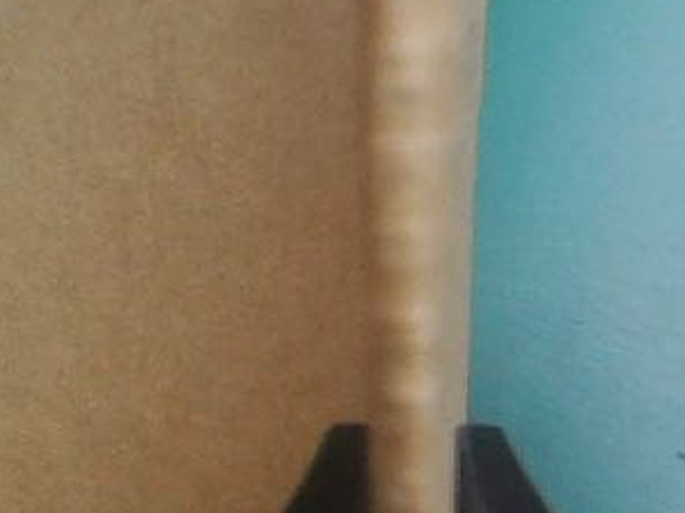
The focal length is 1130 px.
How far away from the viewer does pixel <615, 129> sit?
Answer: It's 18.2 in away.
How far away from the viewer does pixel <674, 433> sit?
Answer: It's 16.3 in away.
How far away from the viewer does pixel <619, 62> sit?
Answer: It's 18.6 in away.
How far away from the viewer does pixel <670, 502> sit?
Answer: It's 16.0 in away.
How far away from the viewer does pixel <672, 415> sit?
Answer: It's 16.4 in away.
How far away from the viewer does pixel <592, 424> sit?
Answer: It's 16.6 in away.
